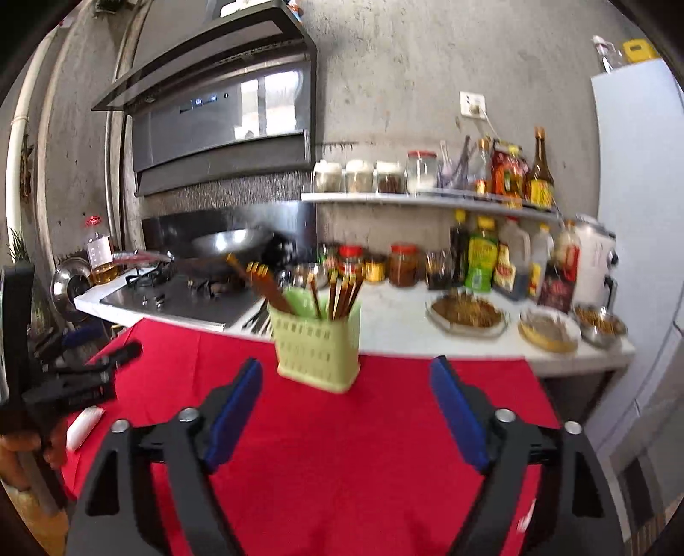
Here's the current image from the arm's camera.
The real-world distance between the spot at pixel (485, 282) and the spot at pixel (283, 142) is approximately 0.81 metres.
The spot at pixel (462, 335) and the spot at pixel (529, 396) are 0.23 metres apart.
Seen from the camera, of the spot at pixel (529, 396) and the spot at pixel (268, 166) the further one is the spot at pixel (268, 166).
